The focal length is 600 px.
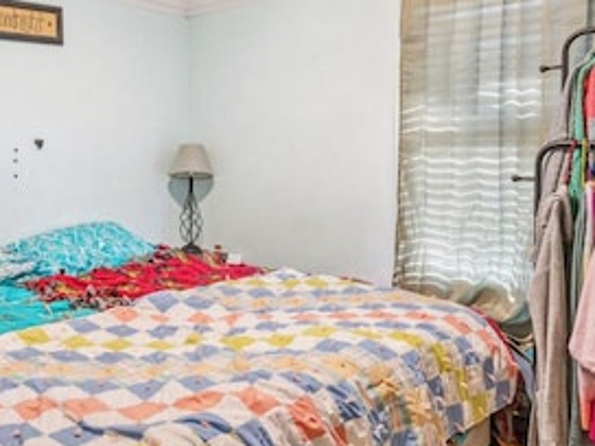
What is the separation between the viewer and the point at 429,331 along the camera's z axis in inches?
87.6

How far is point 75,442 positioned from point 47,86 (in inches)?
95.8

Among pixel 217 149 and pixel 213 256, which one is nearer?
pixel 213 256

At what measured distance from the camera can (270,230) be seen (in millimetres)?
3762

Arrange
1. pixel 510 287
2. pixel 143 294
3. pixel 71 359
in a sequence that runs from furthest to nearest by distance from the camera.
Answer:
pixel 510 287, pixel 143 294, pixel 71 359

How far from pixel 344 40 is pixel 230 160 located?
107 centimetres

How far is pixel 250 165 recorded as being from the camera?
3798mm

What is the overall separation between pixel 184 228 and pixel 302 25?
1572 mm

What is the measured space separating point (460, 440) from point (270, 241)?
1713 mm

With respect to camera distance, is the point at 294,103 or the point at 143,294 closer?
the point at 143,294

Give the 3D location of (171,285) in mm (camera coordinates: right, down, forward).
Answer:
(-573, 269, 2644)

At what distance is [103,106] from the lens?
347 cm

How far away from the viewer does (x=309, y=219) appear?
361cm

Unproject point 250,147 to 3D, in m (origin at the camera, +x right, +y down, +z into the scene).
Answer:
(-0.32, -0.49, 3.78)

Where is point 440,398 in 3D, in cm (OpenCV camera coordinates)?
(42, 54, 209)

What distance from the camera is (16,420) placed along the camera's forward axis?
132 cm

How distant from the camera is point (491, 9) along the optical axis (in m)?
2.83

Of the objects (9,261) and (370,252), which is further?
(370,252)

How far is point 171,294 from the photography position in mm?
2422

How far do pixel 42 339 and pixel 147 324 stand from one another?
1.25 ft

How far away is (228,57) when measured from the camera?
3812mm

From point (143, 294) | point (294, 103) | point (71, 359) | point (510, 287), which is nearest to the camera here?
point (71, 359)

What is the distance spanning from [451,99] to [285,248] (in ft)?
4.32
